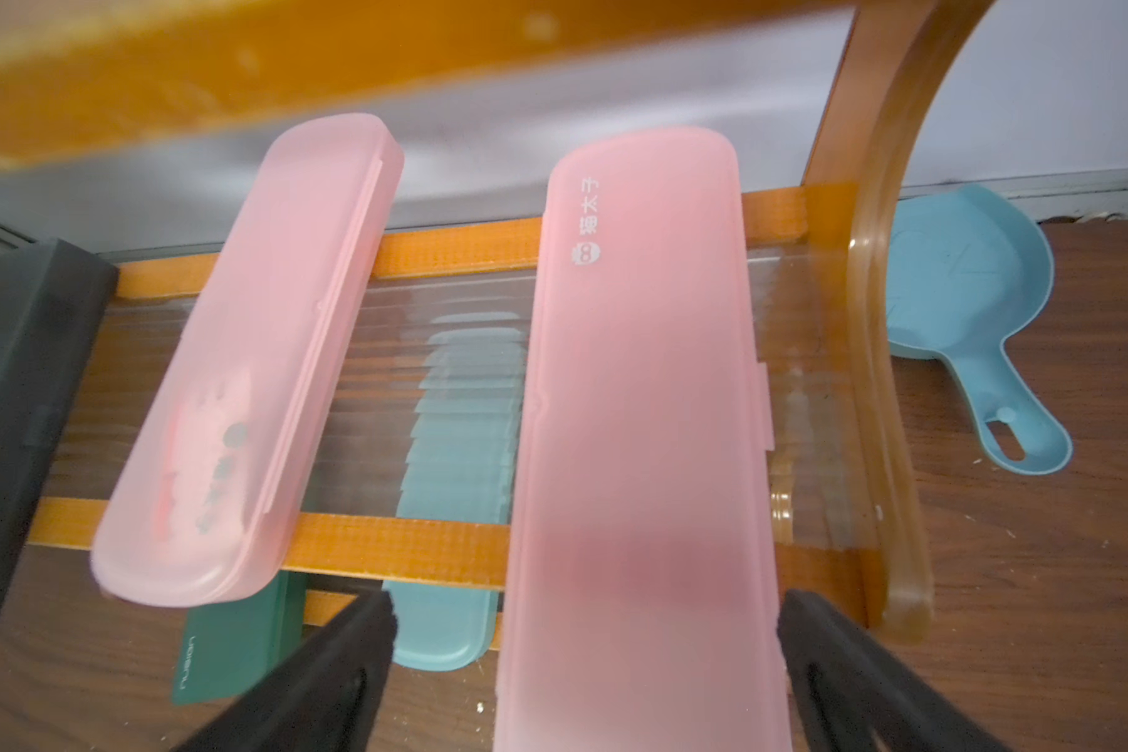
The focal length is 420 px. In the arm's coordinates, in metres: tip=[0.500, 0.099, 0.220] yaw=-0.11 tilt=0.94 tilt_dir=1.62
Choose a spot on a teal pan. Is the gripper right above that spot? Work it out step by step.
Teal pan: pixel (965, 280)
Where the gripper would land: (582, 616)
Offset right in the image ~ 0.233 m
Offset up in the image ~ 0.185 m
Image right, in the arm's axes = (cos(yaw), sin(yaw)) = (cos(-0.11), sin(-0.11)) = (0.994, -0.110)
Image up, in the arm's axes = (-sin(yaw), cos(yaw)) = (0.110, 0.994)
Move = offset right * image right + offset up * image up = 0.233 * (0.994, -0.110) + 0.185 * (0.110, 0.994) = (0.252, 0.158) m
Goal = tip + move = (0.500, 0.099) + (0.252, 0.158) = (0.752, 0.257) m
Length of the move = sqrt(0.252**2 + 0.158**2) = 0.297 m
Lined up (within 0.02 m)? 0.297 >= 0.02, so no
